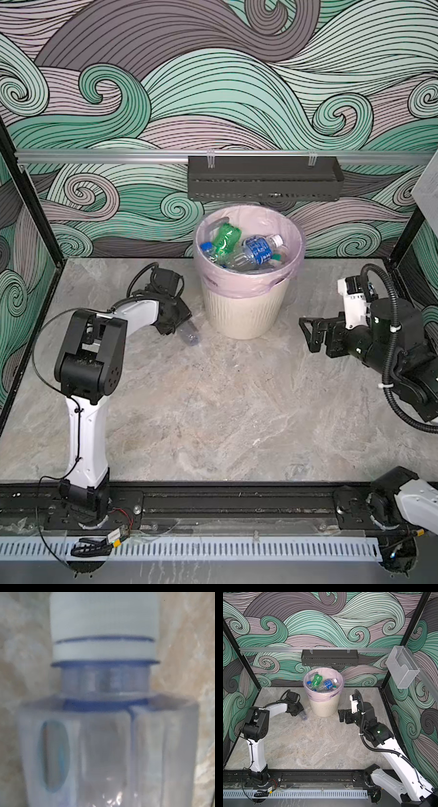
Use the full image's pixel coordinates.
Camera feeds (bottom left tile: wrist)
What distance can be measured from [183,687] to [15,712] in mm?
87

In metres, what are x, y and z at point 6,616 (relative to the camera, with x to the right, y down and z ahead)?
(-0.038, -0.029, 0.081)

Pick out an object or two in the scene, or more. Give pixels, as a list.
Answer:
- clear bottle (108, 755)

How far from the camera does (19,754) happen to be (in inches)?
3.42

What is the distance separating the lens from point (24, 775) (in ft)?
0.290

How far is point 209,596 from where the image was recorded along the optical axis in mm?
122

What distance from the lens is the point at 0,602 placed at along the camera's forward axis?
80mm

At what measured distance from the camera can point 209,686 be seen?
128 millimetres

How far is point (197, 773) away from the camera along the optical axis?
0.433ft

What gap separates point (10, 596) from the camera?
0.081m

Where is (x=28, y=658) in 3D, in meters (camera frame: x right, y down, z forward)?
(-0.031, -0.015, 0.086)

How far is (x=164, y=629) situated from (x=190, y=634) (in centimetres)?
1.7

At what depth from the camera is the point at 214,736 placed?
135 millimetres
